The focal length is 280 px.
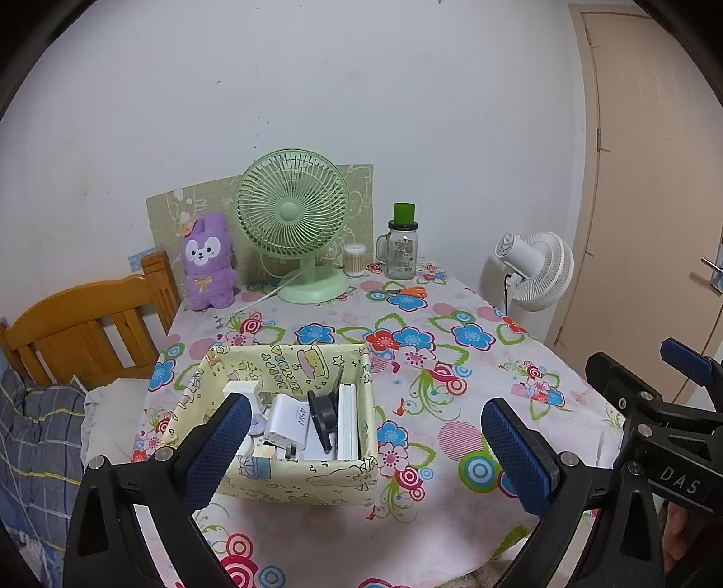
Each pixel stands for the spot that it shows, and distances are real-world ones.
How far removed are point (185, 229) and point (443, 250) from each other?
0.76 metres

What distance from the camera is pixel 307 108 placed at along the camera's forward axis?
520 mm

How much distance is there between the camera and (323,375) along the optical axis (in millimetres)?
325

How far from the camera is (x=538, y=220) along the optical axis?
938 millimetres

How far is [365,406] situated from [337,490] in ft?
0.27

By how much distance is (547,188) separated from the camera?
0.87 m

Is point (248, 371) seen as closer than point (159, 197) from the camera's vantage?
Yes

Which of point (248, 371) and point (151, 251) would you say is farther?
point (151, 251)

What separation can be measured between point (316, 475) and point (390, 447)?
134 mm

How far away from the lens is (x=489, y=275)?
38.80 inches

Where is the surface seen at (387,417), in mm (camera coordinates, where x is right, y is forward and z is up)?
(29, 337, -128)

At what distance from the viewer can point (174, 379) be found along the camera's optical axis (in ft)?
1.25

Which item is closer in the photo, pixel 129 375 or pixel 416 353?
pixel 416 353

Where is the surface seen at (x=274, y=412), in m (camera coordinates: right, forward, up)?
(-0.101, 0.286, -0.108)

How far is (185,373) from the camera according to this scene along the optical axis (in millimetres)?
395

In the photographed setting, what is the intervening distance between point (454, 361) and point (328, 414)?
233mm

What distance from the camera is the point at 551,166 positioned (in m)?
0.82

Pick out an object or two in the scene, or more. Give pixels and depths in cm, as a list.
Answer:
- storage box (289, 407): 30.0 cm
